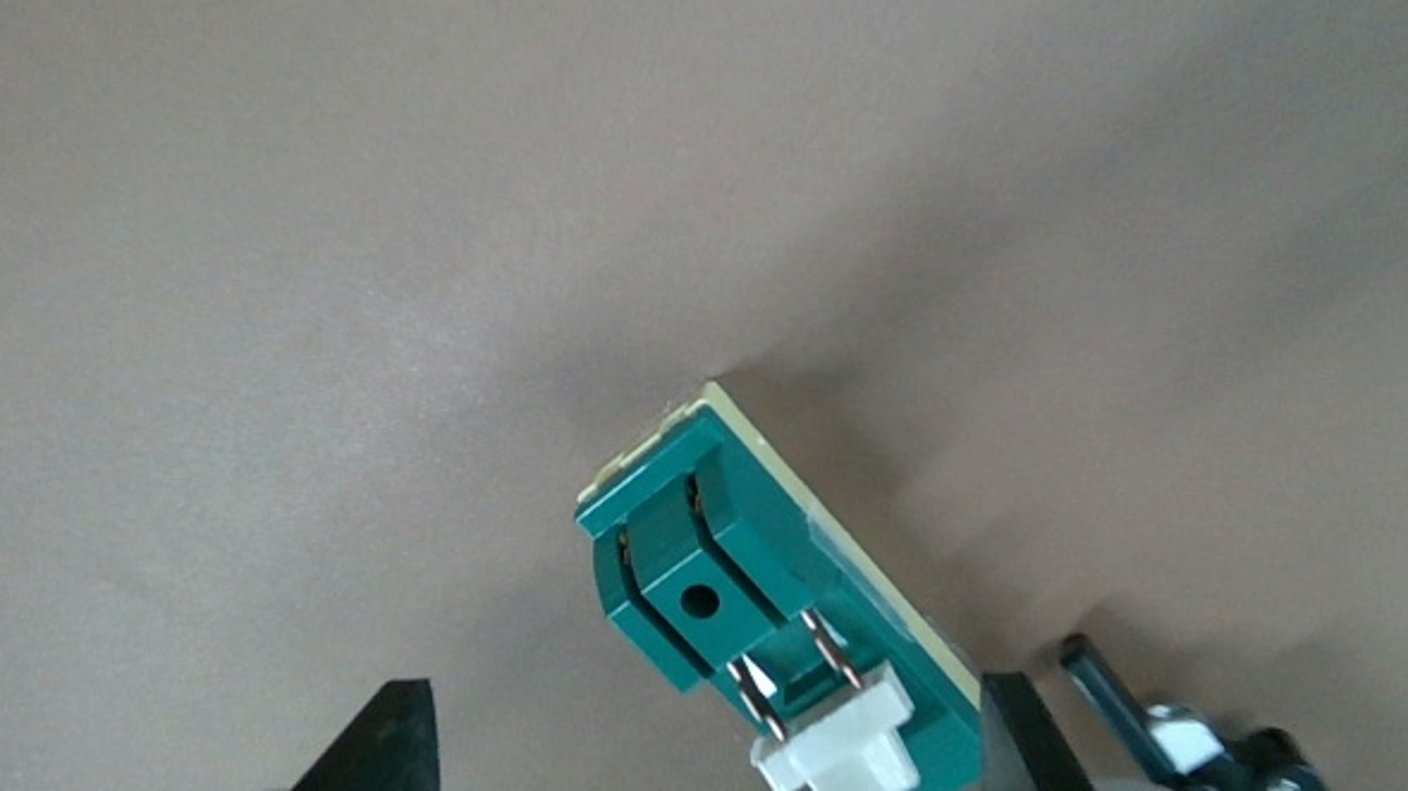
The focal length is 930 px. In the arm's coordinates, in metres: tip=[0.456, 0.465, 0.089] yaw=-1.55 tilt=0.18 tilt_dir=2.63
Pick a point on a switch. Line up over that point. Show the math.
Switch: at (758, 615)
Spot straight below the gripper: (737, 577)
Gap right in the picture ~ 0.005 m
Gap up in the picture ~ -0.009 m
Picture right, in the arm's axes = (cos(yaw), sin(yaw)) = (cos(-1.55), sin(-1.55)) = (0.021, -1.000)
Picture up, in the arm's axes = (-sin(yaw), cos(yaw)) = (1.000, 0.021)
Move = gap right * picture right + gap up * picture up = 0.005 * (0.021, -1.000) + (-0.009) * (1.000, 0.021) = (-0.009, -0.005) m
Goal = tip + move = (0.456, 0.465) + (-0.009, -0.005) = (0.447, 0.460) m
Length of the move = sqrt((-0.009)**2 + (-0.005)**2) = 0.010 m
Lined up already (within 0.02 m)? 0.010 < 0.02, so yes
